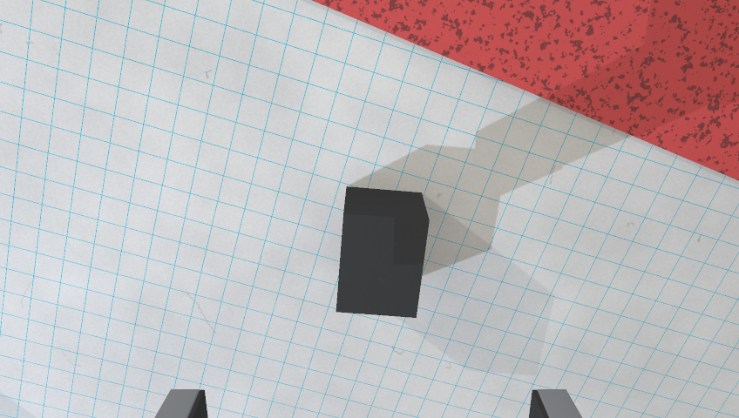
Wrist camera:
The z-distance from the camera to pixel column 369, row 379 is 22.3 centimeters.
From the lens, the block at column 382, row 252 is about 17.5 centimeters away.
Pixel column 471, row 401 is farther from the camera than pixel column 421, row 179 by 3.3 centimeters.
